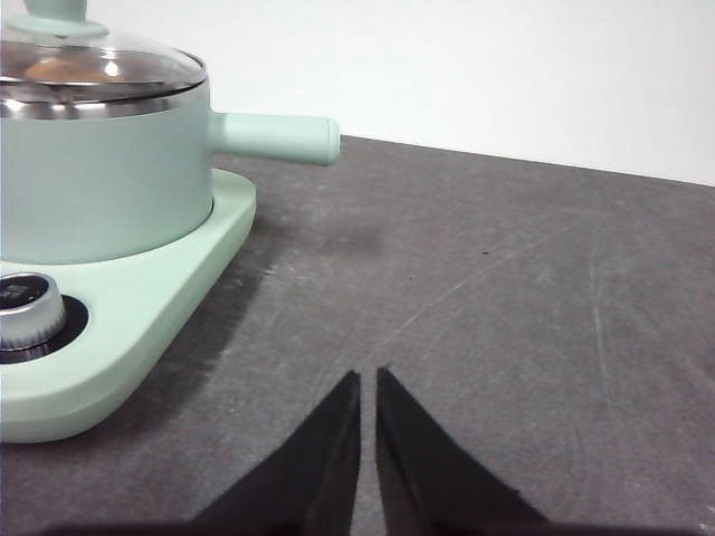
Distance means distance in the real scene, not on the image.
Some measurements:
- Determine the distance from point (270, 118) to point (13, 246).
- 16.3 cm
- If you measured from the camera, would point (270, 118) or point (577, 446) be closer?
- point (577, 446)
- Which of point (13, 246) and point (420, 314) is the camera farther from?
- point (420, 314)
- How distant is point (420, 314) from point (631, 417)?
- 14.6 cm
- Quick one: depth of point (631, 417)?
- 30.2 cm
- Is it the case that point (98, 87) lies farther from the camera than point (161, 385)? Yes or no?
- no
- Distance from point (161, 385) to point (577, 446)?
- 23.3 cm
